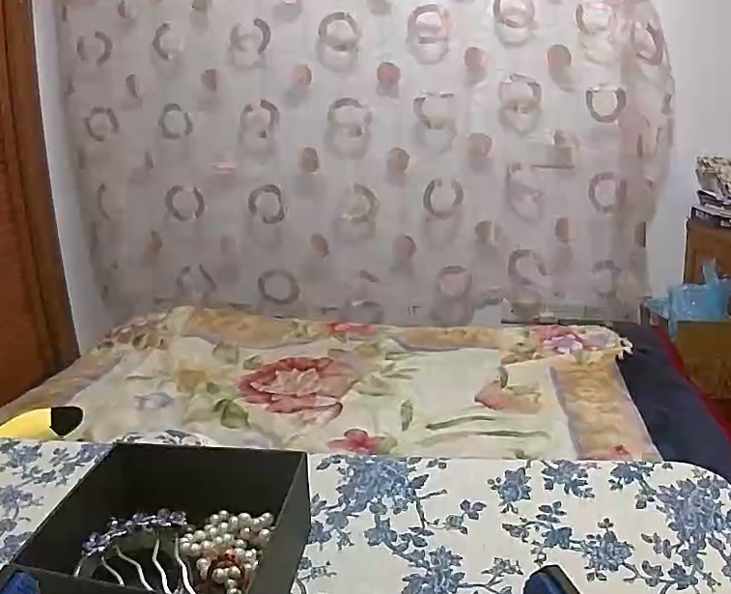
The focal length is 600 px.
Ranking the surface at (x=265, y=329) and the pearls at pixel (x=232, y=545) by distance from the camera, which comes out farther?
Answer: Farther: the surface at (x=265, y=329)
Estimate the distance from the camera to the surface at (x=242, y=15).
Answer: Looks like 6.7 feet.
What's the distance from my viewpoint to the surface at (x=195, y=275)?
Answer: Approximately 7.5 feet.
